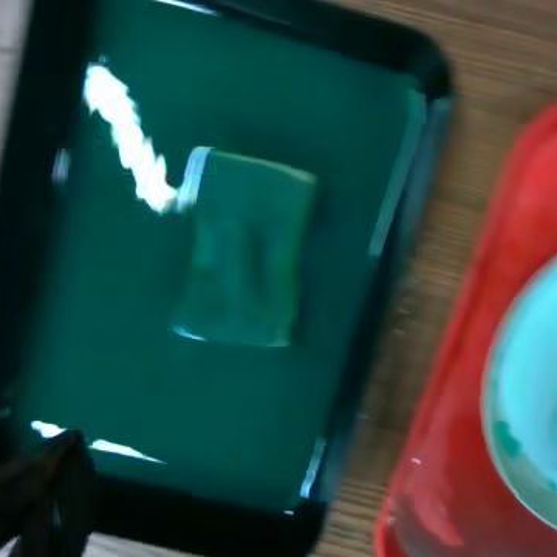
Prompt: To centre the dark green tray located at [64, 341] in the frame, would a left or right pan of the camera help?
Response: left

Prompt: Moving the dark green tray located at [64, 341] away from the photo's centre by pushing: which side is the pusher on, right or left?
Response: right

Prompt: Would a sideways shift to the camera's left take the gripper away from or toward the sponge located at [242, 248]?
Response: toward

